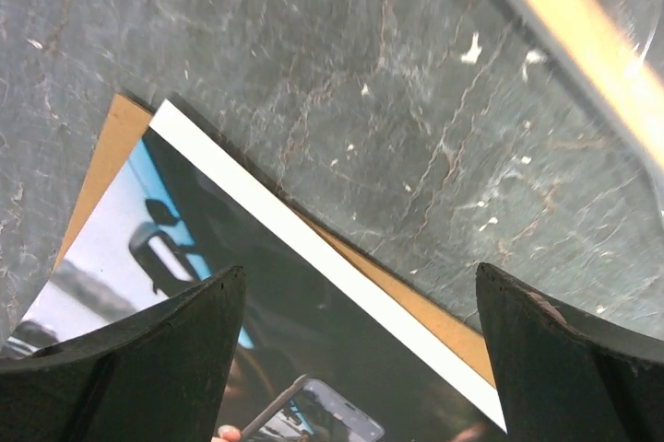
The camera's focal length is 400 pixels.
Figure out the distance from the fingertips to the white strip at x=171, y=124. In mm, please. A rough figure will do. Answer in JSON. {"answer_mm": 114}
